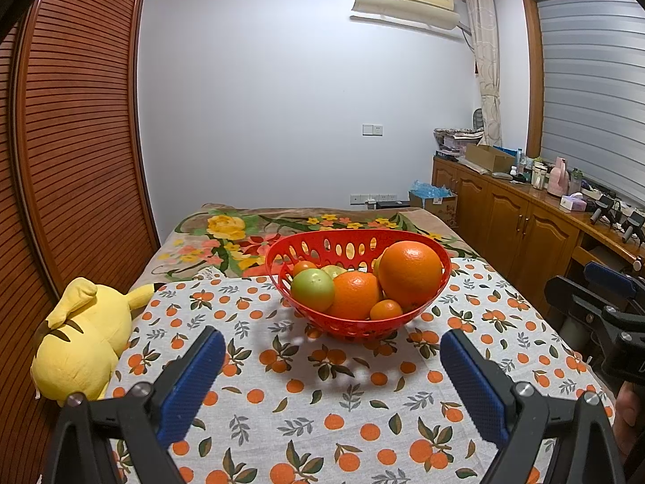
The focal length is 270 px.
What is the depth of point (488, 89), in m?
1.646
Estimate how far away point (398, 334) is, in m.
0.373
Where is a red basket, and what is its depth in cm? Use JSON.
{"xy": [332, 246], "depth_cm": 46.9}
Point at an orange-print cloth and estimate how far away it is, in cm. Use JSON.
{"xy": [315, 433], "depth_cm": 24.0}
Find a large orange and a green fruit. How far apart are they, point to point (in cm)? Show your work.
Large orange: at (411, 268), depth ≈ 30.2 cm
Green fruit: at (312, 287), depth ≈ 29.1 cm
Gap across the image ≈ 11.2 cm
Depth gap = 30.2 − 29.1 = 1.1 cm
Total distance = √(gap across the image² + depth gap²) = √(11.2² + 1.1²) = 11.3 cm
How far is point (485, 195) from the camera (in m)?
1.636
